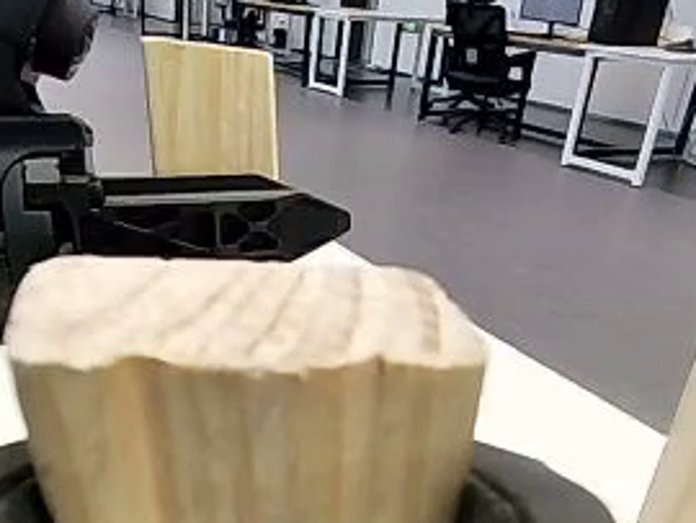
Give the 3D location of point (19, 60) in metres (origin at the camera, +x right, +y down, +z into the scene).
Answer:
(-0.085, -0.051, 0.206)

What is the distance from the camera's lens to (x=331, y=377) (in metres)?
0.071

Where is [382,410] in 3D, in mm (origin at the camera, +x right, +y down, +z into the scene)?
(3, 14, 74)

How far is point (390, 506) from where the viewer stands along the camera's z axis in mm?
78

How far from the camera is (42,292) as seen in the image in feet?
0.251

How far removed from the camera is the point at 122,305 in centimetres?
7.6

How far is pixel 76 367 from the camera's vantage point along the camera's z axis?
0.067m

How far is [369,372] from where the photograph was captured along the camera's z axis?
72 mm

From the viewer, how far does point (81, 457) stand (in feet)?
0.234

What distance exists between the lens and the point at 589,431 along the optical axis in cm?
51.0

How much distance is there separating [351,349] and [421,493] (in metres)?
0.018

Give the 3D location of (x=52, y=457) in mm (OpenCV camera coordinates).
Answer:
(-29, 19, 71)

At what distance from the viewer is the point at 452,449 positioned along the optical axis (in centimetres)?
7.8
